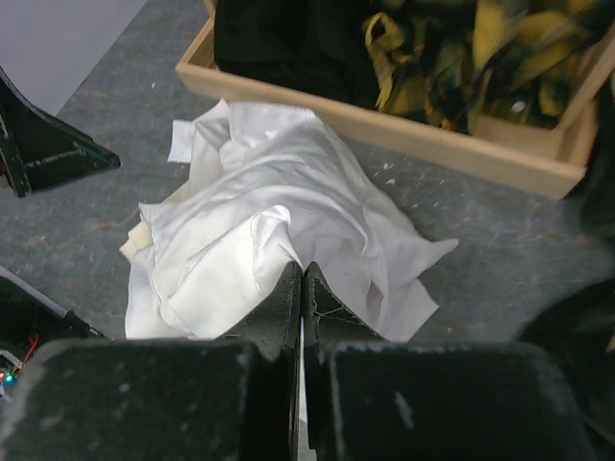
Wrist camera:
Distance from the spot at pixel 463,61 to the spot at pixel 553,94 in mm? 150 mm
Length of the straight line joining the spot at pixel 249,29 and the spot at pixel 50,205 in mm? 416 mm
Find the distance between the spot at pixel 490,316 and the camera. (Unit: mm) 410 mm
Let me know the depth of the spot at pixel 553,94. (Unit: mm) 452 mm
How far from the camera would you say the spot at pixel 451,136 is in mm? 439 mm
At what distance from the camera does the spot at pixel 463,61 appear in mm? 390 mm
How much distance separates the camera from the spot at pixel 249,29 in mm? 515 mm
